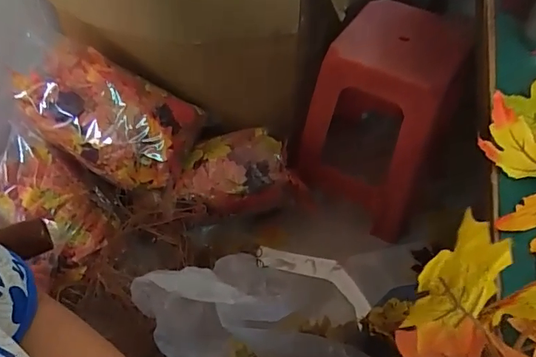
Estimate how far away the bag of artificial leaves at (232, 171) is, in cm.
116.0
